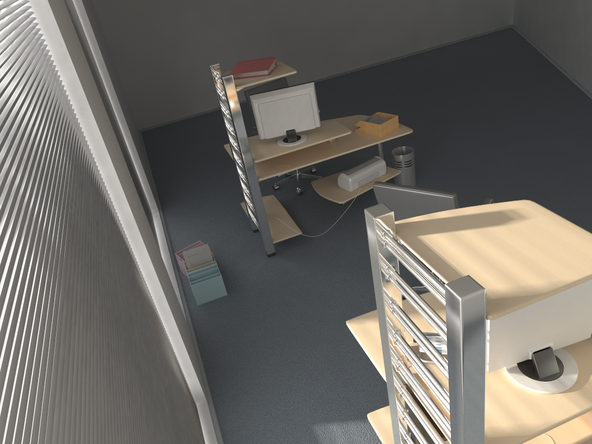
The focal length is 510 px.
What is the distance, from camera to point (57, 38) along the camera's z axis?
2.01m

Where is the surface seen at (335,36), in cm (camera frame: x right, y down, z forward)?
(64, -306, 846)

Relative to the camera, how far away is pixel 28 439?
0.66m

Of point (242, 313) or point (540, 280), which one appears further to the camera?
point (242, 313)

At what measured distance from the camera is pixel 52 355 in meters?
0.86

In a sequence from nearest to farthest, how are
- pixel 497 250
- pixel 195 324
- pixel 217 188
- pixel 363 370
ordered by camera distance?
pixel 497 250 → pixel 363 370 → pixel 195 324 → pixel 217 188

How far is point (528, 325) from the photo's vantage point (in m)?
1.74

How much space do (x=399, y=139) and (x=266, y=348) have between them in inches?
136

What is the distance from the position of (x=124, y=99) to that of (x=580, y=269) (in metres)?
6.07

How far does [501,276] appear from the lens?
1.44m

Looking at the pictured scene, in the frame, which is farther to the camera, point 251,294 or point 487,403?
point 251,294

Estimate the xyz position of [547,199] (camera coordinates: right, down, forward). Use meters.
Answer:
(2.15, -0.20, 4.39)

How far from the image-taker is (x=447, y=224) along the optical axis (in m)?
1.71

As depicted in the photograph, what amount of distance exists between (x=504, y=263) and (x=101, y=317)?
112 centimetres

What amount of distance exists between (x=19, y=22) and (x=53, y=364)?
4.00ft

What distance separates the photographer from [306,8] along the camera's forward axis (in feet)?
26.6

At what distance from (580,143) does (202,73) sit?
17.7 feet

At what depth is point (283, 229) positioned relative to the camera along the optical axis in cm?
448

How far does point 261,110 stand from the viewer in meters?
4.04

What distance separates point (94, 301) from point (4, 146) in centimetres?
47

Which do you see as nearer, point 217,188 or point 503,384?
point 503,384

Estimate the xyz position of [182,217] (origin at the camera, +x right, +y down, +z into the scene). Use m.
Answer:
(-1.17, -0.04, 5.31)

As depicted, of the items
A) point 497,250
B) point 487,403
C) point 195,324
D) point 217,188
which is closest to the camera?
point 497,250
